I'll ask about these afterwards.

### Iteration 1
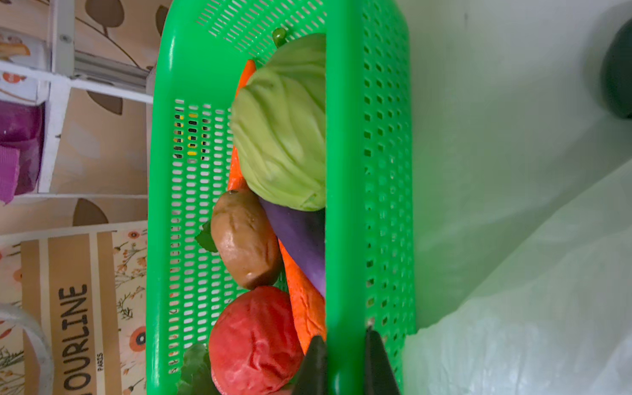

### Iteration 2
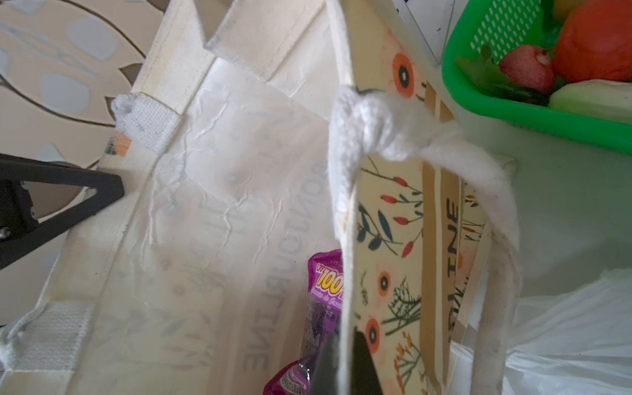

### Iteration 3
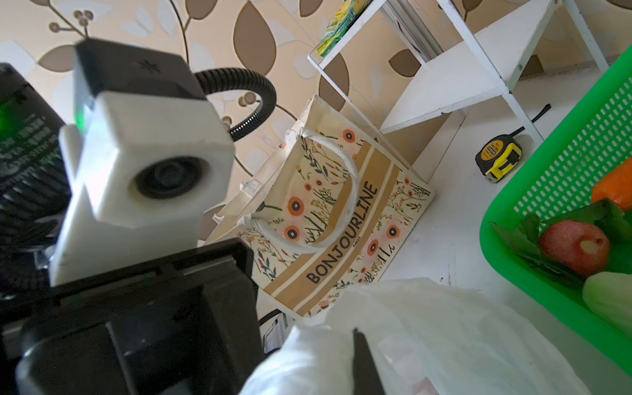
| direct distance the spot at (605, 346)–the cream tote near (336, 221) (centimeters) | 36.3 |
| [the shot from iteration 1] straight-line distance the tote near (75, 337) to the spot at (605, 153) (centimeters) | 56.4 |
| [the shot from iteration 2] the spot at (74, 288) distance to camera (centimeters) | 22.6 |
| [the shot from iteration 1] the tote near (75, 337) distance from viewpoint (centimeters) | 41.4 |
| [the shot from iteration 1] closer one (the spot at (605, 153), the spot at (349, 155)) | spot at (349, 155) |
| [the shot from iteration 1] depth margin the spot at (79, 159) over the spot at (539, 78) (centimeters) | 50.7 |
